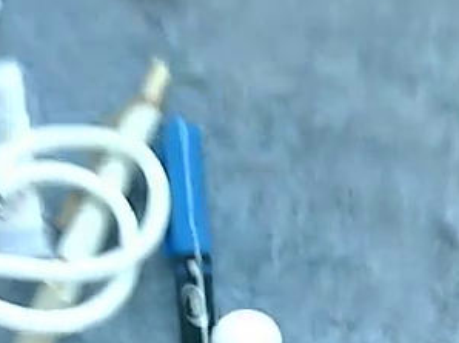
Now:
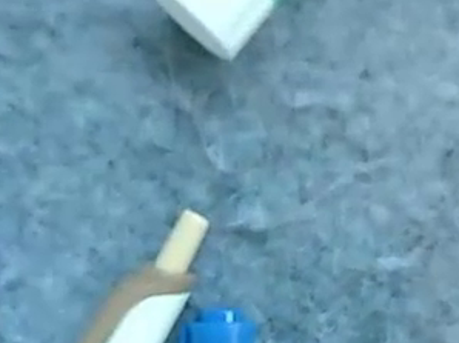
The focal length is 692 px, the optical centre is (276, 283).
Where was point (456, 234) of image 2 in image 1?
[316, 68]
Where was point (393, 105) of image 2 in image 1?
[273, 2]
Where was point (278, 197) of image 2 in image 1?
[210, 58]
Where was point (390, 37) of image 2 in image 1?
out of view
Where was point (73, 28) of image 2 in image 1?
out of view
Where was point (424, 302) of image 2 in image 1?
[301, 108]
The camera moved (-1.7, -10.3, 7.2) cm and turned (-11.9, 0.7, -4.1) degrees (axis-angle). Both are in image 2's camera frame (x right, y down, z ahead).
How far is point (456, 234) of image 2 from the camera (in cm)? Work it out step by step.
In image 1: (316, 68)
Lens distortion: small
Without the rotation = (316, 68) rotated by (11.9, -0.7, 4.1) degrees = (333, -99)
Shift in y = -99 - 234 = -333 px
Pixels from centre = -99 - 283 = -382 px
Depth = (focal length · move down - pixels from centre · move ahead) / shift = (692 · (-10.3) - (-382) · 7.2) / (-333) = (-7127.6 - (-2750.4)) / (-333) = -4377.2 / (-333) = 13.1 cm
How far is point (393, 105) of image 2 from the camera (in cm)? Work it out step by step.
In image 1: (273, 2)
Lens distortion: small
Without the rotation = (273, 2) rotated by (11.9, -0.7, 4.1) degrees = (292, -183)
Shift in y = -183 - 105 = -288 px
Pixels from centre = -183 - 283 = -466 px
Depth = (focal length · move down - pixels from centre · move ahead) / shift = (692 · (-10.3) - (-466) · 7.2) / (-288) = (-7127.6 - (-3355.2)) / (-288) = -3772.4 / (-288) = 13.1 cm
